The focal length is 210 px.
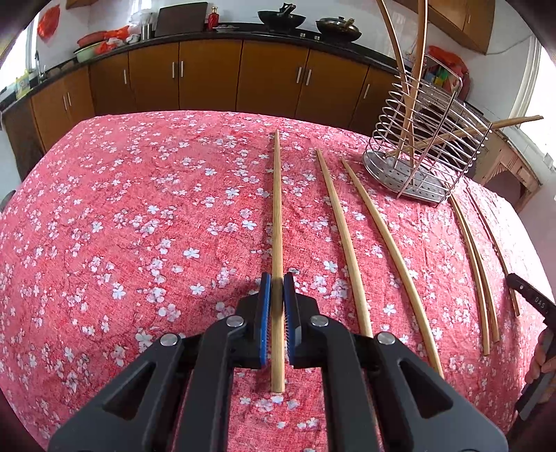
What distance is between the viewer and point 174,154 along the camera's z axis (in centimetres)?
19.7

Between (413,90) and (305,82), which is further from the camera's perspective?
(305,82)

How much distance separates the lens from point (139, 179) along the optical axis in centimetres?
16.7

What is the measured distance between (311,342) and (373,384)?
29 mm

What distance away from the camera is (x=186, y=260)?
0.419ft

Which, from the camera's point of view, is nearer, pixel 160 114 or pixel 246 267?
pixel 246 267

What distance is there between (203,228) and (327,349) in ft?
0.382

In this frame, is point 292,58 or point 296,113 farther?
point 296,113

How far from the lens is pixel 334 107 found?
1169 millimetres

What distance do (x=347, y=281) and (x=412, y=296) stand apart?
5.6 cm

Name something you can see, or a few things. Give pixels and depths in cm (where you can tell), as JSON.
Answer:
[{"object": "cloth", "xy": [139, 226], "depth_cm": 13.6}, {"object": "wire rack", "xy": [427, 139]}]

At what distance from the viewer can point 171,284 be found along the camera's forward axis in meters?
0.115

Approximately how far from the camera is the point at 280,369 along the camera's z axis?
0.306ft

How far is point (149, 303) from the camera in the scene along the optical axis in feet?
0.344

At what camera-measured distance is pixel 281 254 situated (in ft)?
0.458

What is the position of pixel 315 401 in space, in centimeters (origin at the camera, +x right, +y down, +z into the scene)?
(2.1, 9.4, 8.5)

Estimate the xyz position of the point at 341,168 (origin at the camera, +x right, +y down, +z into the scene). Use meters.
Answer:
(0.071, -0.064, 0.226)

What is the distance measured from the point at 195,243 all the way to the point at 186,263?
0.016m
